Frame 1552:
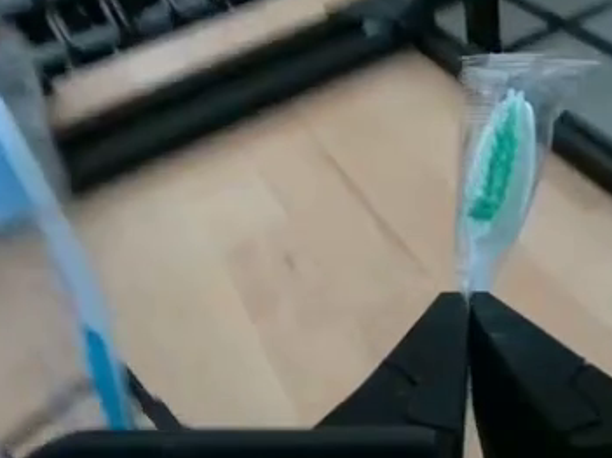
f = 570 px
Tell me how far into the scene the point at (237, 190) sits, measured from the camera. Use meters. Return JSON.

{"answer_m": 0.384}

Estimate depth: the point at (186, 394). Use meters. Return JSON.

{"answer_m": 0.290}

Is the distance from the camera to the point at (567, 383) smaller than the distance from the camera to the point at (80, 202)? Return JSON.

{"answer": true}

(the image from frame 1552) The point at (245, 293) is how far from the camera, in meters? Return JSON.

{"answer_m": 0.323}

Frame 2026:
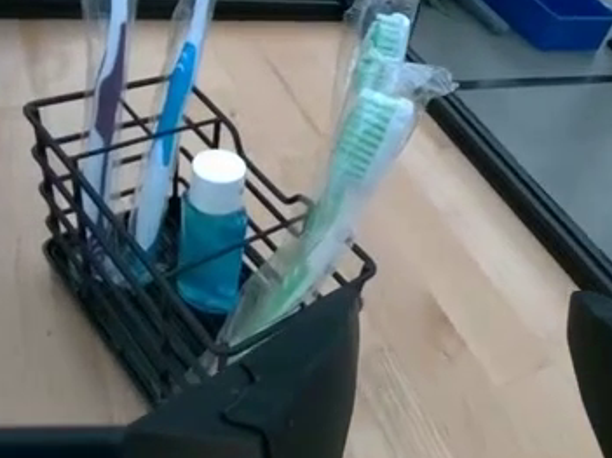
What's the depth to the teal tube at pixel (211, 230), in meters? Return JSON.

{"answer_m": 0.262}

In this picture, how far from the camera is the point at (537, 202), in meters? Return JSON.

{"answer_m": 0.407}

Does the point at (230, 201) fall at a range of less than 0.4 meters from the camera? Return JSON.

{"answer": true}

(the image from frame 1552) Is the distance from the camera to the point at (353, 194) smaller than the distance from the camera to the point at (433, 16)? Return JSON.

{"answer": true}

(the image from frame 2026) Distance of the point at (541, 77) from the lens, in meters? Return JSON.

{"answer_m": 2.521}

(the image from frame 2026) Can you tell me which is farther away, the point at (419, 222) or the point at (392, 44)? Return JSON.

{"answer": "point at (419, 222)"}

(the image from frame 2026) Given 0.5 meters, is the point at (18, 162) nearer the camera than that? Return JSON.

{"answer": true}

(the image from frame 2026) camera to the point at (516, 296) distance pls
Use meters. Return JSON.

{"answer_m": 0.361}

